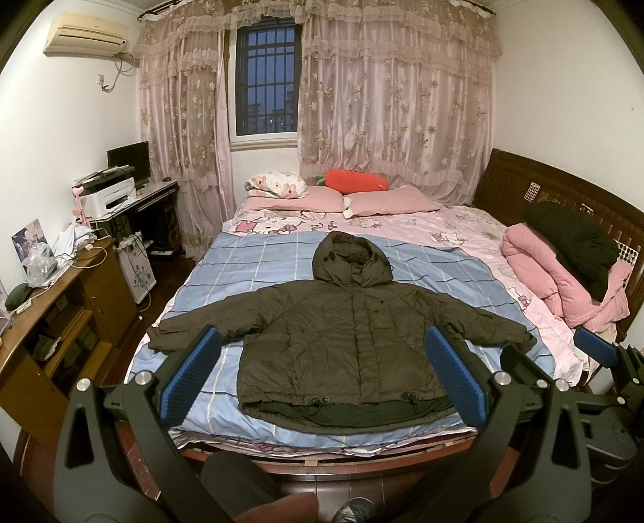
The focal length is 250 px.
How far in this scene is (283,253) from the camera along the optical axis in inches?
44.11

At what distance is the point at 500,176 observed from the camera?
5.381 ft

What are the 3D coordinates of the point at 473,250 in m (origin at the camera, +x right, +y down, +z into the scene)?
(0.817, -0.028, 1.166)

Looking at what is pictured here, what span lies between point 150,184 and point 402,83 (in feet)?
7.482

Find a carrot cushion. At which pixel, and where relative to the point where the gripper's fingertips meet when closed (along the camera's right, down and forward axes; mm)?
(354, 181), offset (246, -597, 1684)

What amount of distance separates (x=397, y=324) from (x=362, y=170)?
57.92 inches

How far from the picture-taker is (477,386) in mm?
65

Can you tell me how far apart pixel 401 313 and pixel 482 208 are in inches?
67.88

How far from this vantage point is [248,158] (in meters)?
1.863

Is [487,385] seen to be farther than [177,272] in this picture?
No

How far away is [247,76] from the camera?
1600 mm

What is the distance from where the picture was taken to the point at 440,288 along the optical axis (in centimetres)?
88.1

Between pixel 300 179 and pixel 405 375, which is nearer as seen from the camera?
pixel 405 375

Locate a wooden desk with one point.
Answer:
(50, 302)

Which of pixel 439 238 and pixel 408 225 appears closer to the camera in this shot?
pixel 439 238

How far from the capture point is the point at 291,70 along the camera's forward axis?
5.228 ft

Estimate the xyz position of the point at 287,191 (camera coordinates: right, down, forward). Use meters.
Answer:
(-0.231, -0.424, 1.598)

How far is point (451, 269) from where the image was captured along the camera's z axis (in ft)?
3.301

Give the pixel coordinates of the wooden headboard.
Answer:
[564, 189]

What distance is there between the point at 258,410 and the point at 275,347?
0.188 meters

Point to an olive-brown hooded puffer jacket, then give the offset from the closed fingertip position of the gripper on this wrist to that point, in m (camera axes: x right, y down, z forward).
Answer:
(346,334), offset (0.070, 0.192, 0.557)
